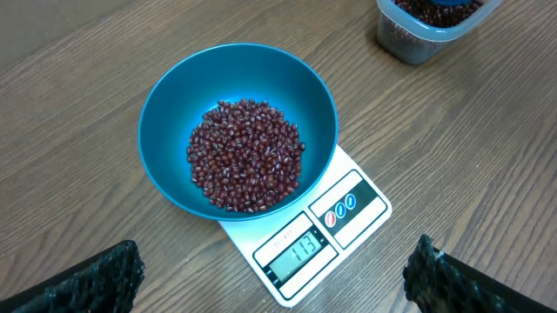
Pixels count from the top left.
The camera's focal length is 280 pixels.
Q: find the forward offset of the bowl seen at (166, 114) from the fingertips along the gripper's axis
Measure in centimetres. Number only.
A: 18.4
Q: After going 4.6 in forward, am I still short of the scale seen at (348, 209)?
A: Yes.
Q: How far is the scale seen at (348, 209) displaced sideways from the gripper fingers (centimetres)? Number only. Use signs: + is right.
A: +7.2
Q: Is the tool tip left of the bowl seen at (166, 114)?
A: No.
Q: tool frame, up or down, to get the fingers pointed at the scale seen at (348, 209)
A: down
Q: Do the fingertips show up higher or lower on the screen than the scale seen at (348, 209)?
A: Lower.
